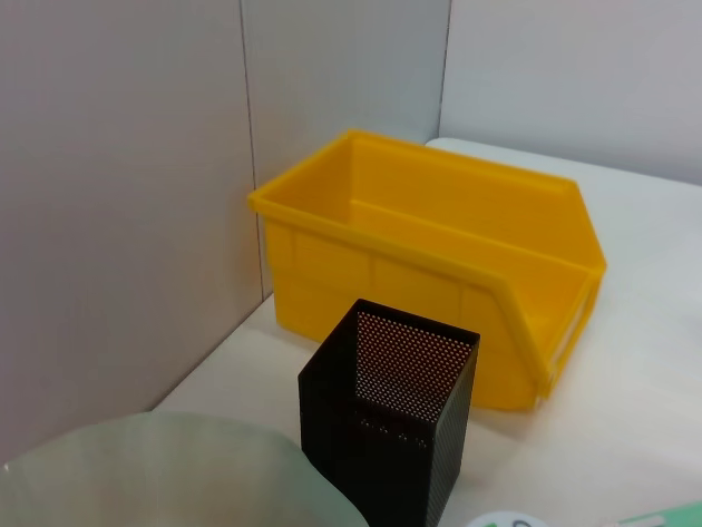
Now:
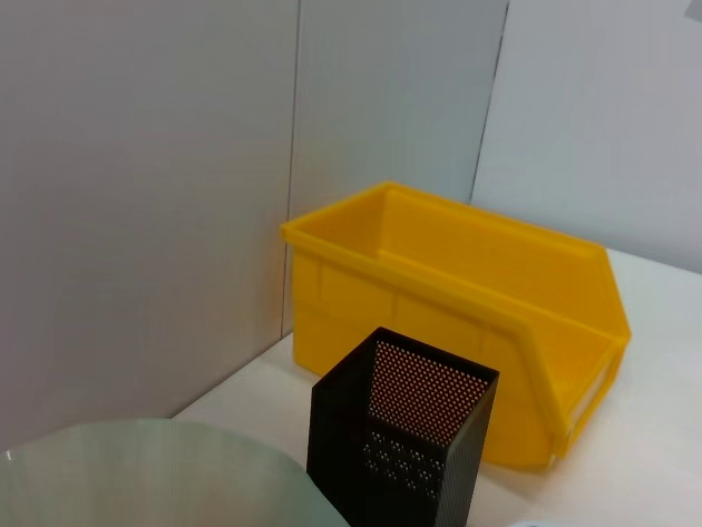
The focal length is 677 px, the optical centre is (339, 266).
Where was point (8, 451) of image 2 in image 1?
[6, 464]
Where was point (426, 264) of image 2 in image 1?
[399, 211]
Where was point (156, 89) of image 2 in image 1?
[98, 80]
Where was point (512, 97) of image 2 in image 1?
[472, 14]
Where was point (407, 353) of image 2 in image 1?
[388, 322]
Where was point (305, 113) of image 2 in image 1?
[259, 72]
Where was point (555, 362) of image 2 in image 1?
[534, 298]
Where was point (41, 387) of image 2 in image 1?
[27, 398]
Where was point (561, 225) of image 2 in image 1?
[531, 143]
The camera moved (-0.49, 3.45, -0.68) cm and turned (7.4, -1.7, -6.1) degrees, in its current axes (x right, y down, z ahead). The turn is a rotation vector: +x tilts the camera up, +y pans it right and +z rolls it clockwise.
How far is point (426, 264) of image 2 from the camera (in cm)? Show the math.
In image 1: (399, 211)
Lens distortion: small
Corrected for the turn = (399, 211) rotated by (-7.4, 1.7, 6.1) degrees = (420, 306)
Disparity in y = 306 − 264 = 42 px
Pixels from centre = 306 − 266 = 40 px
Depth = (focal length × move down − pixels from centre × move ahead) / disparity = (677 × 3.45 − 40 × (-0.68)) / 42 = (2335.65 − (-27.2)) / 42 = 2362.85 / 42 = 56.3 cm
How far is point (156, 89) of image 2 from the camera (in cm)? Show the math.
In image 1: (98, 80)
Lens distortion: small
Corrected for the turn = (98, 80) rotated by (-7.4, 1.7, 6.1) degrees = (143, 150)
Disparity in y = 150 − 89 = 61 px
Pixels from centre = 150 − 266 = -116 px
Depth = (focal length × move down − pixels from centre × move ahead) / disparity = (677 × 3.45 − (-116) × (-0.68)) / 61 = (2335.65 − 78.88) / 61 = 2256.77 / 61 = 37.0 cm
